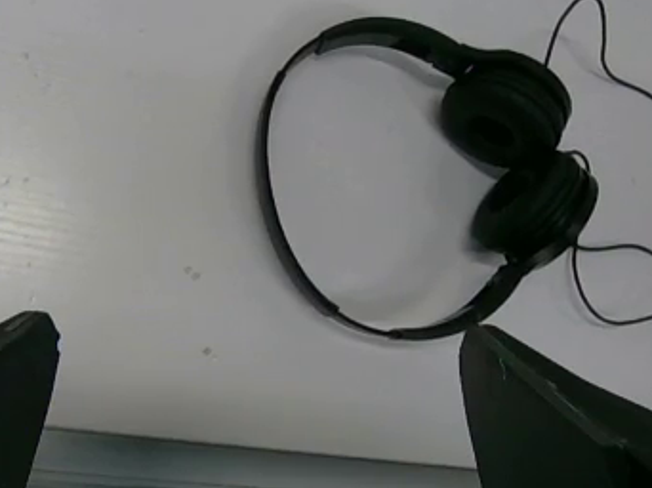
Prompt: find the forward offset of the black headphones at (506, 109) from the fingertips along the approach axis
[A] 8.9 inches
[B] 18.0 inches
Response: [A] 8.9 inches

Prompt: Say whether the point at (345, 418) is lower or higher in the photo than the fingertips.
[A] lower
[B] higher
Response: [A] lower

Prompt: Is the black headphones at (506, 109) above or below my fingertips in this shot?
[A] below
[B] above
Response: [B] above

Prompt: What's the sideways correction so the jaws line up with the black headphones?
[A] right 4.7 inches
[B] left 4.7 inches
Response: [A] right 4.7 inches

